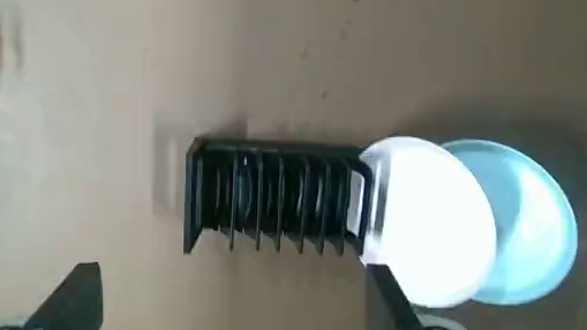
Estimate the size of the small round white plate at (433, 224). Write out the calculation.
Real span ≈ 18.2 cm
Opposite edges: (428, 142), (428, 306)
Apparent span = 306 - 142 = 164 px
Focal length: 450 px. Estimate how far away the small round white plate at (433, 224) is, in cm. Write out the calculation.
Depth = focal length * real span / apparent span = 450 * 18.2 / 164 = 49.9 cm
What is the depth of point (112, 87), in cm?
54.7
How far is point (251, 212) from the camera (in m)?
0.535
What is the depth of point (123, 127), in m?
0.555
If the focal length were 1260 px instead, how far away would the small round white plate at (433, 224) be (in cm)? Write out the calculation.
Depth = focal length * real span / apparent span = 1260 * 18.2 / 164 = 139.8 cm
